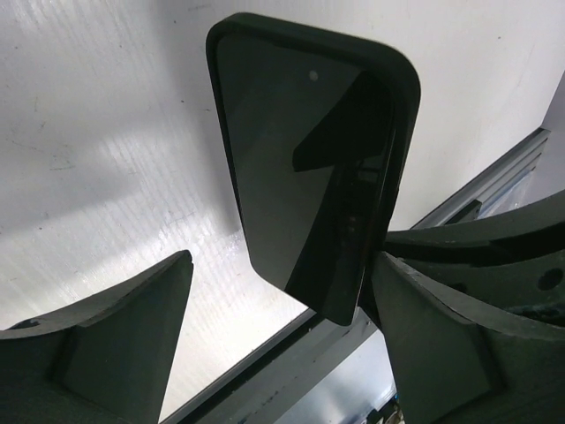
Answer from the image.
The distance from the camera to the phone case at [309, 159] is 13 cm.
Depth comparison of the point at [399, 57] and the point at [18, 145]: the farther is the point at [18, 145].
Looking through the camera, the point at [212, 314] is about 25 cm away.
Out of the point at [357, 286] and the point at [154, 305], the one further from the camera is the point at [357, 286].
